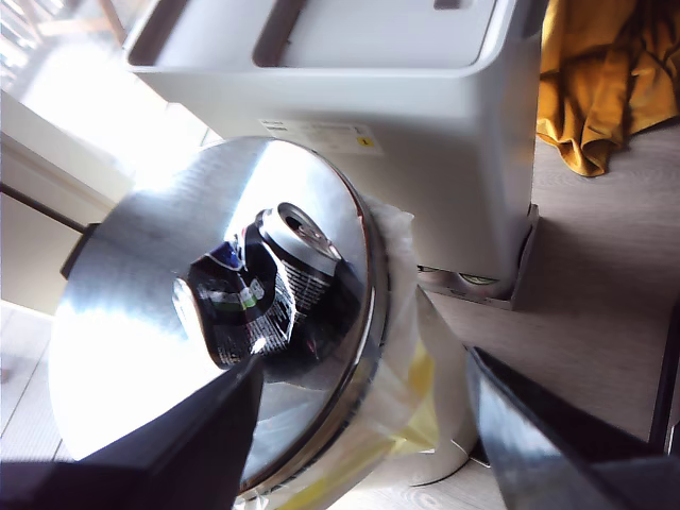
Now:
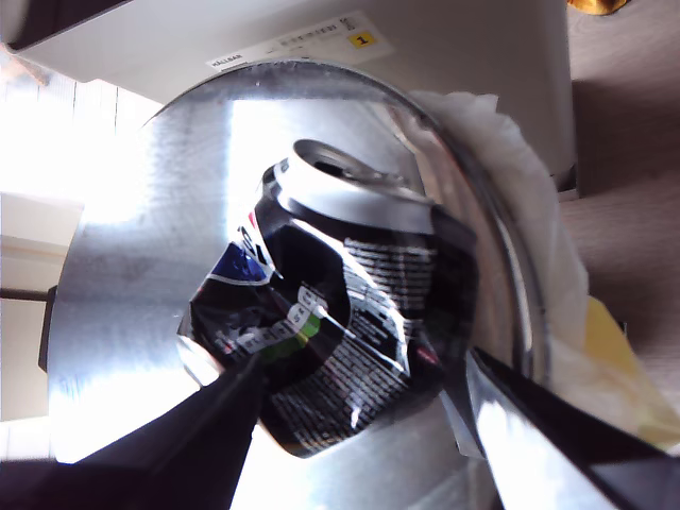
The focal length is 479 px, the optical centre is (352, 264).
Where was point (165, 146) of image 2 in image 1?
[210, 165]
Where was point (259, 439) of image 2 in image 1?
[199, 346]
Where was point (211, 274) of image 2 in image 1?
[208, 254]
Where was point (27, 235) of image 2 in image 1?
[82, 177]
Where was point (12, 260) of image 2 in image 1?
[65, 192]
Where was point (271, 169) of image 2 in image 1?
[263, 211]
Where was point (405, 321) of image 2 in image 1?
[296, 312]
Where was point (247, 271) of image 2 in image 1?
[229, 259]
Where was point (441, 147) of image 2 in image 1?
[363, 233]
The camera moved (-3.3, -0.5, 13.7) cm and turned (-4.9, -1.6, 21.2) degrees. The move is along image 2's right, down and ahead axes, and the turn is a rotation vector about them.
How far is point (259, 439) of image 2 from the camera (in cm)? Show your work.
Match in image 1: (199, 346)
Lens distortion: small
With the camera's turn undone = (199, 346) rotated by (4.9, 1.6, -21.2) degrees = (247, 351)
Parallax in y = 351 − 439 = -88 px
Pixels from centre = 351 − 264 = 87 px
Depth = (focal length × move down − pixels from centre × move ahead) ÷ parallax = (479 × (-0.5) − 87 × 13.7) ÷ (-88) = (-239.5 − 1191.9) ÷ (-88) = -1431.4 ÷ (-88) = 16.3 cm
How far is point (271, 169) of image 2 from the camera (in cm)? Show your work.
Match in image 1: (263, 211)
Lens distortion: small
With the camera's turn undone = (263, 211) rotated by (4.9, 1.6, -21.2) degrees = (255, 204)
Parallax in y = 204 − 169 = 35 px
Pixels from centre = 204 − 264 = -60 px
Depth = (focal length × move down − pixels from centre × move ahead) ÷ parallax = (479 × (-0.5) − (-60) × 13.7) ÷ 35 = (-239.5 − (-822)) ÷ 35 = 582.5 ÷ 35 = 16.6 cm
